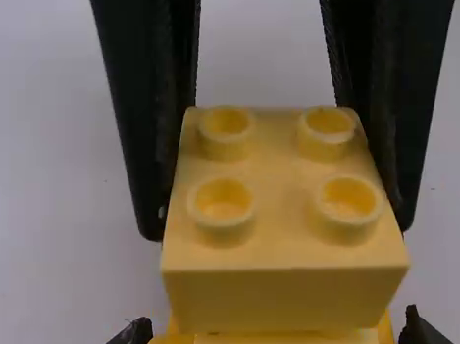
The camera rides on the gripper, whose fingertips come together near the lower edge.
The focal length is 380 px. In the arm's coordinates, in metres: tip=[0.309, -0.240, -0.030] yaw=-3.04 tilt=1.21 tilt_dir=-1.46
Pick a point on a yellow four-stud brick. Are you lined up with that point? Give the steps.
Yellow four-stud brick: at (275, 199)
Where the gripper would land if lowered straight down: (270, 341)
Gap right in the picture ≈ 0.002 m
Gap up in the picture ≈ 0.000 m
Picture right, in the arm's axes = (cos(yaw), sin(yaw)) = (cos(-3.04), sin(-3.04)) = (-0.995, -0.101)
Picture up, in the arm's axes = (-sin(yaw), cos(yaw)) = (0.101, -0.995)
Move = gap right * picture right + gap up * picture up = 0.002 * (-0.995, -0.101) + 0.000 * (0.101, -0.995) = (-0.002, 0.000) m
New position = tip + move = (0.309, -0.240) + (-0.002, 0.000) = (0.307, -0.240) m
Distance to move = sqrt((-0.002)^2 + 0.000^2) = 0.002 m
Lined up (within 0.02 m)? 0.002 < 0.02, so yes
